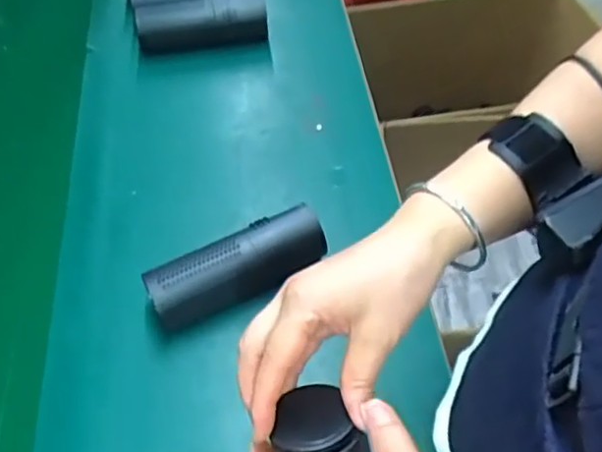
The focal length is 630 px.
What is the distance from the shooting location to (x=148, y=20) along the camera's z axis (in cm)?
78.5

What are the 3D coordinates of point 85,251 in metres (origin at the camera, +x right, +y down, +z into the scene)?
(-0.217, 0.025, 0.632)

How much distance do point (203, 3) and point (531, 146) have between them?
1.824 feet

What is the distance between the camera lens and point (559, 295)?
34.3 cm

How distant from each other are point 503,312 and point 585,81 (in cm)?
17.6

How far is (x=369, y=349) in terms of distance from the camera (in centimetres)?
33.8

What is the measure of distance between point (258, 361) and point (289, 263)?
22.2 centimetres

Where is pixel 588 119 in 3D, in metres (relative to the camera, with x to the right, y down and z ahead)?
(0.162, -0.060, 0.357)

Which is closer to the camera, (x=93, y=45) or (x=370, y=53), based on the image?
(x=93, y=45)

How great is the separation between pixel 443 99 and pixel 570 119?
1154 millimetres

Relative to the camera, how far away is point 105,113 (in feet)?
2.505

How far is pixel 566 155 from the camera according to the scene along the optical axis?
0.360 m

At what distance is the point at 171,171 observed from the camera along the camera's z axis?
70.7 centimetres

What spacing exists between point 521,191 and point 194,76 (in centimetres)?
53.9

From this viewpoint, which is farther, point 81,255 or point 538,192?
point 81,255

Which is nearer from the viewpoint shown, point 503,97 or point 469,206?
point 469,206

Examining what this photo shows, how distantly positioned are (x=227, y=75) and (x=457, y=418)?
0.523 meters

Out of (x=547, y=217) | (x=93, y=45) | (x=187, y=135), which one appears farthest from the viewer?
(x=93, y=45)

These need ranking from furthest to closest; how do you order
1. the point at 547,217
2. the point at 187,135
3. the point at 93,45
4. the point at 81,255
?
the point at 93,45 > the point at 187,135 > the point at 81,255 > the point at 547,217

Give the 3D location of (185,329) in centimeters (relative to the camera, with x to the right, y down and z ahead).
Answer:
(-10.2, 9.1, 55.6)

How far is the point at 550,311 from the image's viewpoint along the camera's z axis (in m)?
0.344

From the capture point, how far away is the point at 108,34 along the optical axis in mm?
856

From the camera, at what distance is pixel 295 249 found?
0.561m
